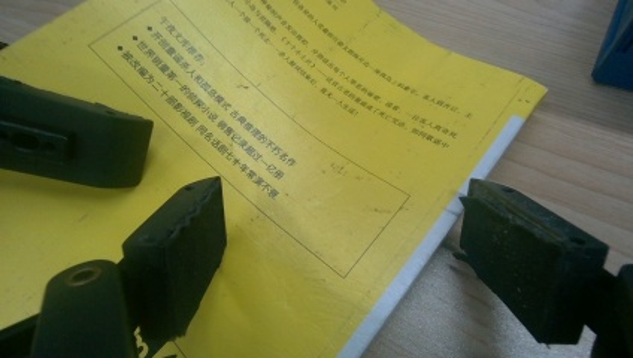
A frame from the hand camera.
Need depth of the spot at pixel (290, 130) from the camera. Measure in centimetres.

Its depth is about 10.8 cm.

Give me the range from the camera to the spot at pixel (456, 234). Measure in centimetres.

About 10.8 cm from the camera.

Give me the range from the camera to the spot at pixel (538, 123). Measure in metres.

Close to 0.129 m.

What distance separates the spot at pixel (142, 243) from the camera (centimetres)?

I'd estimate 5.7 cm.

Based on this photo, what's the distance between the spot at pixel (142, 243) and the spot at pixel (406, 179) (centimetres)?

approx 6.9 cm

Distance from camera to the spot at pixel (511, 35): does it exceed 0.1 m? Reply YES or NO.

YES

